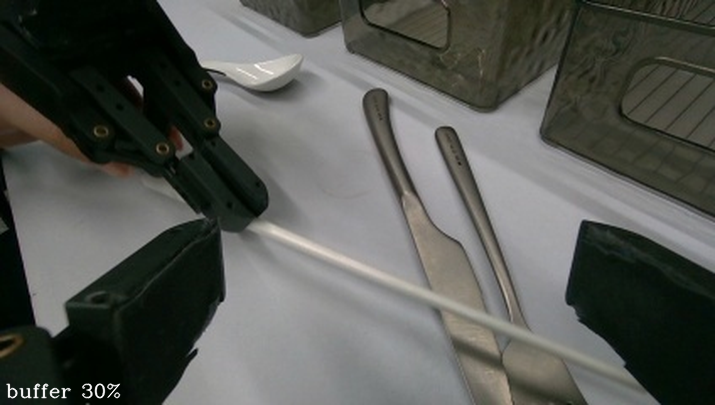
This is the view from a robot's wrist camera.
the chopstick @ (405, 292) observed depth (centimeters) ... 15.6
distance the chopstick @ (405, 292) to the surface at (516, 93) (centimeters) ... 16.4
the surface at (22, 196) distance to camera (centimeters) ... 24.2
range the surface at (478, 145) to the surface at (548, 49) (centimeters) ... 8.8
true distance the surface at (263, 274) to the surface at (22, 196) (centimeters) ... 19.3
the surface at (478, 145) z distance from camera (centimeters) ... 21.4
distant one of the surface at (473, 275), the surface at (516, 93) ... surface at (516, 93)
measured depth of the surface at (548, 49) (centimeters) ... 23.6
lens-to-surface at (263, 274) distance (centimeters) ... 17.6
